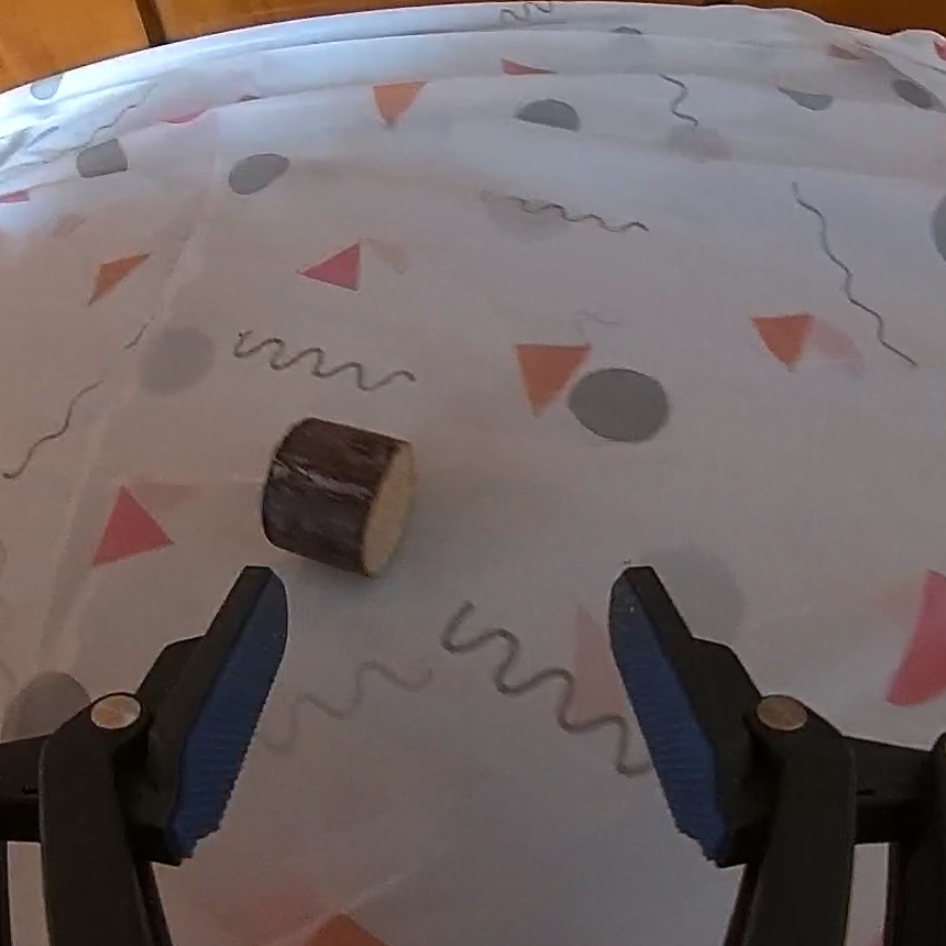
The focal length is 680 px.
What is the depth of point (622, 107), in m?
0.291
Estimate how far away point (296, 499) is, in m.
0.151
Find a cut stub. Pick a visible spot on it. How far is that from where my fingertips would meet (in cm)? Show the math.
Where the fingertips would meet: pixel (450, 584), depth ≈ 12.9 cm
Cut stub: pixel (336, 502), depth ≈ 14.9 cm
Forward = object depth - fingertip depth = 14.9 - 12.9 = 2.0 cm
Right of the fingertips ≈ -2.5 cm
Down from the fingertips ≈ -1.3 cm
Straight-line distance = √(forward² + right² + down²) = √(2.0² + (-2.5)² + (-1.3)²) = 3.5 cm
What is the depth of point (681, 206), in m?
0.259
